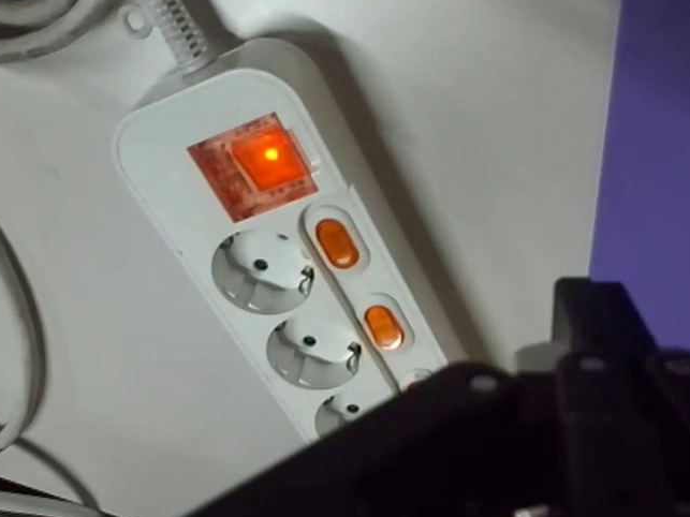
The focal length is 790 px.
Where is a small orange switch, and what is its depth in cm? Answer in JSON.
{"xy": [336, 241], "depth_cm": 29.7}
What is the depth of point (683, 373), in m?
0.126
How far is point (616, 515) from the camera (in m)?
0.085
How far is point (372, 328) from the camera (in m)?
0.320
